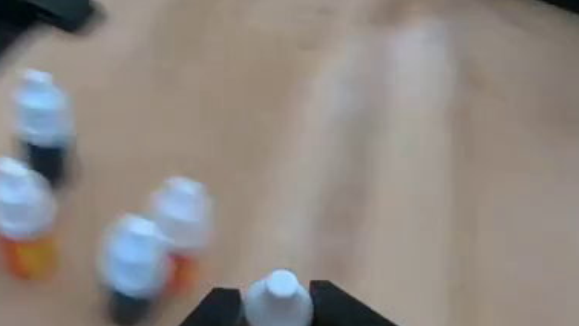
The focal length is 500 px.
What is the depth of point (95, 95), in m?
0.232
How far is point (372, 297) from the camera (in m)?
0.194
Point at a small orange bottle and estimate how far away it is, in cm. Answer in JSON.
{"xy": [181, 199], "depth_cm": 14.9}
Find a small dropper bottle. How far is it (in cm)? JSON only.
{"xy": [42, 98], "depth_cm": 16.8}
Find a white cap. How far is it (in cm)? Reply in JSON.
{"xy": [20, 207], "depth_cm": 14.8}
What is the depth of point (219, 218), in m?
0.203
